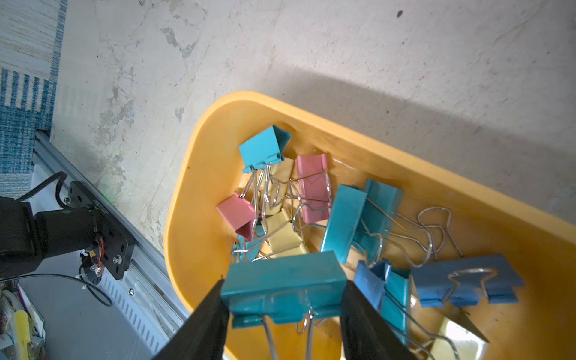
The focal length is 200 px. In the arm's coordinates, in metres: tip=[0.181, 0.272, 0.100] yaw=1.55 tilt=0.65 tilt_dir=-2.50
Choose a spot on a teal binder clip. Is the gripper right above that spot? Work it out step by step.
Teal binder clip: at (283, 277)
Where the gripper would land: (285, 293)
Gap right in the image ≈ 0.005 m
Gap up in the image ≈ 0.012 m
Image right, in the arm's axes = (cos(yaw), sin(yaw)) = (cos(1.55), sin(1.55)) = (0.021, 1.000)
Image up, in the arm's axes = (-sin(yaw), cos(yaw)) = (-1.000, 0.021)
Move = gap right · image right + gap up · image up = 0.005 · (0.021, 1.000) + 0.012 · (-1.000, 0.021) = (-0.012, 0.005) m
New position = tip + move = (0.181, 0.272) + (-0.012, 0.005) = (0.169, 0.277) m
Length of the move = √((-0.012)² + 0.005²) = 0.013 m
Lined up (within 0.02 m)? 0.013 < 0.02, so yes
